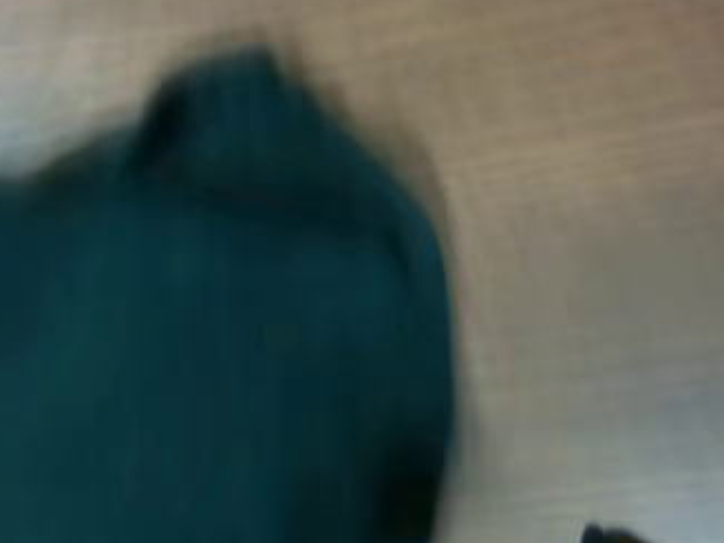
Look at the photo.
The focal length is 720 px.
Where along the depth axis is the spot at pixel x=586, y=23, counting from the camera?
[A] 6.0 in
[B] 3.9 in
=> [A]
Camera-to-spot at pixel x=575, y=446 range?
[A] 13.5 in
[B] 6.2 in
=> [B]
What's the distance from my viewpoint to the spot at pixel x=566, y=122?
[A] 6.0 in
[B] 11.8 in
=> [A]
In this picture, how far from the camera is the spot at pixel x=360, y=232?
[A] 6.1 in
[B] 3.0 in
=> [A]
If I'm looking through this camera, how far away is the spot at pixel x=418, y=32?
[A] 13.0 in
[B] 6.0 in
=> [B]
camera to the spot at pixel x=431, y=358 distance pls
[A] 3.2 in
[B] 6.1 in
=> [B]
